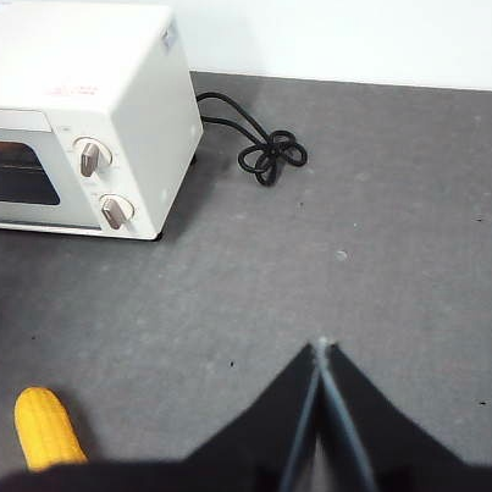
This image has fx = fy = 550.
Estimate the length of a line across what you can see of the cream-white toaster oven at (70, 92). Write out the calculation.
Real size ≈ 26.1 cm
Edges: (66, 233), (73, 3)
Size in pixels = √((73 − 66)² + (233 − 3)²) = 230 px
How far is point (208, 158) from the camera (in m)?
0.766
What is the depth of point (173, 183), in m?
0.666
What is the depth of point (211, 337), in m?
0.577
